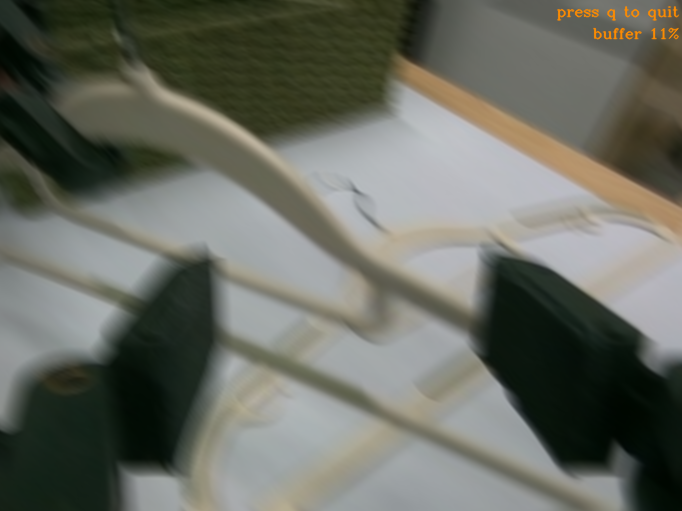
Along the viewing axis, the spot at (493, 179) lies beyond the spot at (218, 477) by 21 cm.
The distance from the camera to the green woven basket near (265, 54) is 38 cm.
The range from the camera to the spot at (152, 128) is 14 cm.
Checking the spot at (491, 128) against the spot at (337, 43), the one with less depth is the spot at (337, 43).
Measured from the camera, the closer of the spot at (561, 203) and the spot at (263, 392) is the spot at (263, 392).
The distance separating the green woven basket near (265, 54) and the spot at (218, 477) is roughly 32 cm.
